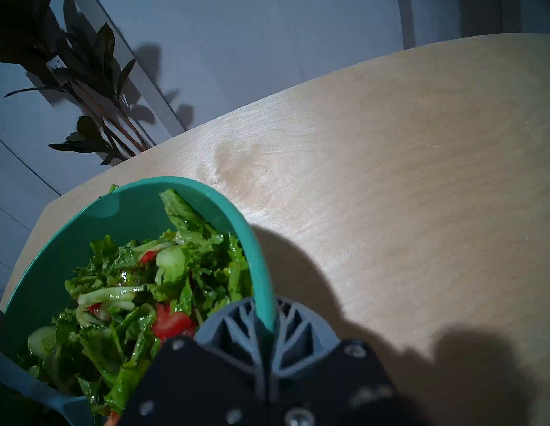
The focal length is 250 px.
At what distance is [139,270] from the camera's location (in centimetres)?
14.6

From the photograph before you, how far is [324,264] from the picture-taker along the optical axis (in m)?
0.18

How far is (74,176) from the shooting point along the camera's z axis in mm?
1674

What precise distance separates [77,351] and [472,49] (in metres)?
0.51

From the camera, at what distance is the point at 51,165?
1575 mm

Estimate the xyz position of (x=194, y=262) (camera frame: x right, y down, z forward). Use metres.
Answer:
(-0.041, 0.026, 0.126)

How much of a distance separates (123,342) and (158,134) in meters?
1.49

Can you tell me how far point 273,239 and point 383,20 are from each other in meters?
1.39

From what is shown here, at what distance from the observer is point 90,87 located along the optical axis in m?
1.01

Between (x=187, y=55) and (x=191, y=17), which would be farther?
(x=187, y=55)

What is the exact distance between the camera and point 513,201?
151 mm

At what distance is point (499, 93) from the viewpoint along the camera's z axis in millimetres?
215

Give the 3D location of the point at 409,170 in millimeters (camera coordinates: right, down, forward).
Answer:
(109, -35, 200)

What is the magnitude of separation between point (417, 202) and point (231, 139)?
0.24 meters

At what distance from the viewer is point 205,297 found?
0.387ft

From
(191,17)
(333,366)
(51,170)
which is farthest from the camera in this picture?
(51,170)

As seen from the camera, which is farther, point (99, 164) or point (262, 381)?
point (99, 164)

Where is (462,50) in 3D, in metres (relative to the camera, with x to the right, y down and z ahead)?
(0.248, -0.218, 0.284)

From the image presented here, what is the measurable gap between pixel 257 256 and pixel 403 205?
13.4cm

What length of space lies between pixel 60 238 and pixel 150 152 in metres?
0.27

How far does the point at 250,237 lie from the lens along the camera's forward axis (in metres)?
0.10

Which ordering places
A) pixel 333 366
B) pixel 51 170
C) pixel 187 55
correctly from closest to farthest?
pixel 333 366
pixel 187 55
pixel 51 170

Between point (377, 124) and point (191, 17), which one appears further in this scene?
point (191, 17)
